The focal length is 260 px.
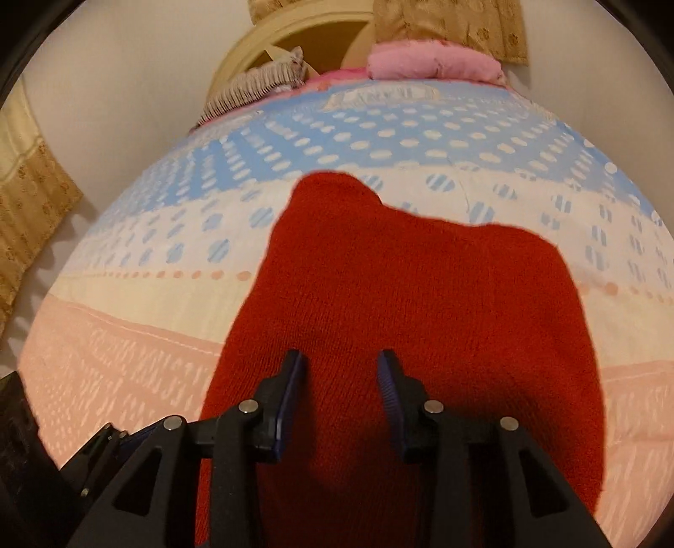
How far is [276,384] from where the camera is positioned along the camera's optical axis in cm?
8.7

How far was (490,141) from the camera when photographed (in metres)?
0.283

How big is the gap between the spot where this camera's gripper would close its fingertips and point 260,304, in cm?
5.4

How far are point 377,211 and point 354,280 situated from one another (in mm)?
64

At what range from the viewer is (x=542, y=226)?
0.172m

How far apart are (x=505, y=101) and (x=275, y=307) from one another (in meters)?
0.753

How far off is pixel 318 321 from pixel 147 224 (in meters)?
0.427

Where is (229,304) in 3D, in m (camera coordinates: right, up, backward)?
(-0.090, -0.012, -0.198)

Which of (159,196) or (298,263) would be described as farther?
(159,196)

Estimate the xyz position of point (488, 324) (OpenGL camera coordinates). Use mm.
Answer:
(71, -16, -108)

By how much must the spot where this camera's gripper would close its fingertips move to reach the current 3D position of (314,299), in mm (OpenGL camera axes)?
(-14, 32, -6)

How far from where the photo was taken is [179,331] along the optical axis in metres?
0.192

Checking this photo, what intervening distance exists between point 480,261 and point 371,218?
76 mm

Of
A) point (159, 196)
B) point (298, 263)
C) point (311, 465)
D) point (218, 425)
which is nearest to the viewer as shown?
point (218, 425)

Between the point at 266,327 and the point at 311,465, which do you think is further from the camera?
the point at 266,327

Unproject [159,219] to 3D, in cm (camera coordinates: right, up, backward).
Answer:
(-30.8, 12.0, -35.2)

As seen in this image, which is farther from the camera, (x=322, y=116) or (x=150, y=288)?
(x=322, y=116)

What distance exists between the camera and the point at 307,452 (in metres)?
0.090

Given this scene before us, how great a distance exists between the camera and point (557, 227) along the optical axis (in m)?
0.168

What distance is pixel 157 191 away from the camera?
477 millimetres

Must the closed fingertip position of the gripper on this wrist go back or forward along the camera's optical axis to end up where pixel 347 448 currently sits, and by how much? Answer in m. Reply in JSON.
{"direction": "back", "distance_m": 0.040}

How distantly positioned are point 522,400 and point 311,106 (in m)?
0.748

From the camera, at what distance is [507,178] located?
220mm

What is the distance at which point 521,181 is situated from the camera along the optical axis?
0.214m

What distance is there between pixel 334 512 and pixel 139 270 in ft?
1.149

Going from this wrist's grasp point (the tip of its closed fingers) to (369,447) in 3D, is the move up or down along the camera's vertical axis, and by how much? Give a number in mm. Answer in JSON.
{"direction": "down", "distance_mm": 25}

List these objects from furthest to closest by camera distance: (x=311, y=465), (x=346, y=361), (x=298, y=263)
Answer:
(x=298, y=263) → (x=346, y=361) → (x=311, y=465)
